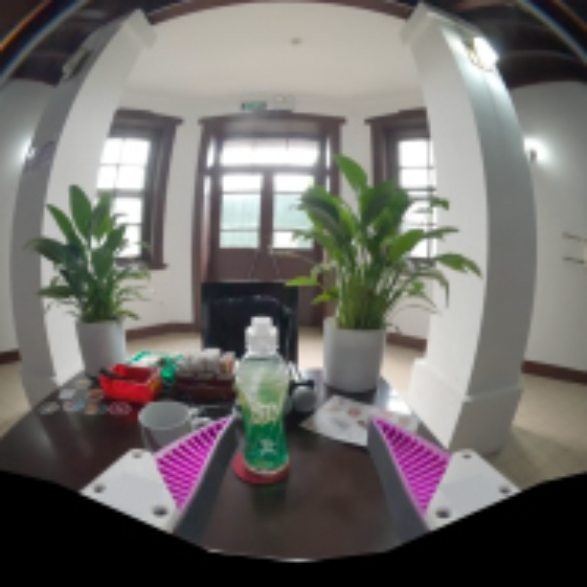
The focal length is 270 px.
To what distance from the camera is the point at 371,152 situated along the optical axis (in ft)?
10.450

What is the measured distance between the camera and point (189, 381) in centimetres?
59.0

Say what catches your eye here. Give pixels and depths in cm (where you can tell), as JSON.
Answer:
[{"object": "dark table", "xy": [324, 503], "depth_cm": 28.7}, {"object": "clear plastic water bottle", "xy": [262, 397]}, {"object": "small pale cup", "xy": [167, 422]}]

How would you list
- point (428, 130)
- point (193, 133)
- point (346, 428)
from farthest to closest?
1. point (193, 133)
2. point (428, 130)
3. point (346, 428)

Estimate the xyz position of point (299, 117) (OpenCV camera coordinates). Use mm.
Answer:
(69, -2369, 3125)

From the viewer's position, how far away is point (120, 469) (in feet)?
0.223

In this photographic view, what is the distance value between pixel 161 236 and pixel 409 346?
3494mm

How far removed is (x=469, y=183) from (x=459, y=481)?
135.0 cm

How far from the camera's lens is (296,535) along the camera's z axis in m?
0.230

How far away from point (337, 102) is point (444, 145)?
8.921ft

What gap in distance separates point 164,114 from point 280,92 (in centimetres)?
164.1

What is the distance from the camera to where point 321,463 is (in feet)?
1.240

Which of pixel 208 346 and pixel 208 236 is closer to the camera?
pixel 208 346

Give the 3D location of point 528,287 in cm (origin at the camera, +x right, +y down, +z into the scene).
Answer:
(115.8, -5.8, 96.8)

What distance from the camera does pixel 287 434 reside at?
0.456 metres

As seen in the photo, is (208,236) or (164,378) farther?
(208,236)

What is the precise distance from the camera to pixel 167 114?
2921 millimetres

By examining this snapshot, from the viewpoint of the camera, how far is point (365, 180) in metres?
0.644
